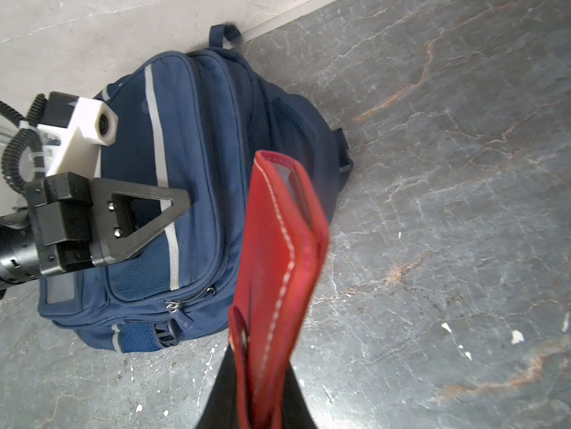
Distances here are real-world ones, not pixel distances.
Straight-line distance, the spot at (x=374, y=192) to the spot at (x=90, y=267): 278 millimetres.
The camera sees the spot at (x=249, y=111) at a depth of 238 millimetres.
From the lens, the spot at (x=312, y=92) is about 322 millimetres away.
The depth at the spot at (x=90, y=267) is 171 millimetres.
